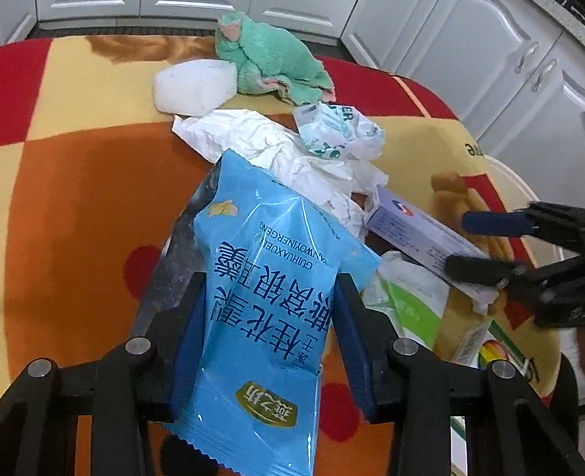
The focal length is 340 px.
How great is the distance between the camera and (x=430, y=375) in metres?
0.071

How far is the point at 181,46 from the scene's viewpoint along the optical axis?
277 mm

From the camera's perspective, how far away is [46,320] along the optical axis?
0.452 feet

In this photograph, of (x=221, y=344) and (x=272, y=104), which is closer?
(x=221, y=344)

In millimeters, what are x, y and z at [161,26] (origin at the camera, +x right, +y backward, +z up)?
(-530, -1120, 858)

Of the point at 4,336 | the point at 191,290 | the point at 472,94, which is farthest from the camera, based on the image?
the point at 472,94

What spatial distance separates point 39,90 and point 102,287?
0.604 feet

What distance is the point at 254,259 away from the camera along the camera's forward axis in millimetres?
112

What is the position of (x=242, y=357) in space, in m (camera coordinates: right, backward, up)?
(-0.016, -0.107, -0.040)

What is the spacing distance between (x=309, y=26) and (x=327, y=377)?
1.523 metres

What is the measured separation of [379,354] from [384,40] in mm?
1364

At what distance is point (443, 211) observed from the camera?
0.897 feet

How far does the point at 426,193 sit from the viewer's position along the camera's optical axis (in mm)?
278

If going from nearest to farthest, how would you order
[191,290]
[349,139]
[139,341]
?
[139,341] → [191,290] → [349,139]

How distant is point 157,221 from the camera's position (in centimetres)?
18.7

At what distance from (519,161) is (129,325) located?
0.906m

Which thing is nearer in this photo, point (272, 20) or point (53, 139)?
point (53, 139)

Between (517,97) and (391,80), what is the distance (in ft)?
1.928

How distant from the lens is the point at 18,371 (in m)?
0.119

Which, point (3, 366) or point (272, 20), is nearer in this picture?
point (3, 366)

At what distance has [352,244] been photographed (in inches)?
5.11

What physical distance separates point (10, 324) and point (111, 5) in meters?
1.374

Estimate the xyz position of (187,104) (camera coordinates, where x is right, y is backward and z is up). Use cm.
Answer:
(-7.1, -21.0, 8.9)
